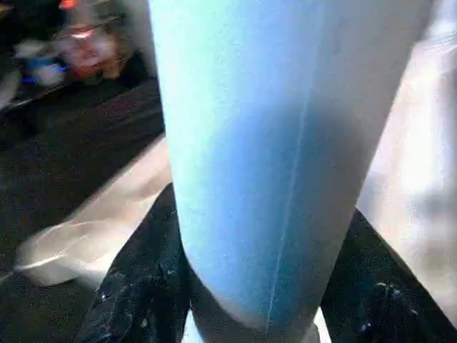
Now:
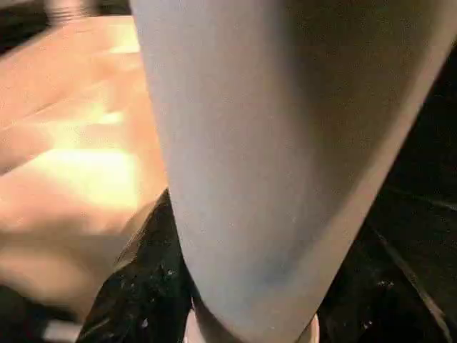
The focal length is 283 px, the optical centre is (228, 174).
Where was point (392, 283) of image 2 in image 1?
on the gripper
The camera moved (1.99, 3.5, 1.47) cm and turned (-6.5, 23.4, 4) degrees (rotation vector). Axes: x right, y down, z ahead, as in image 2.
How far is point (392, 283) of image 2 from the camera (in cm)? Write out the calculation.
In image 1: it moves with the camera, so can't triangulate
Depth by eye ≈ 6.2 cm
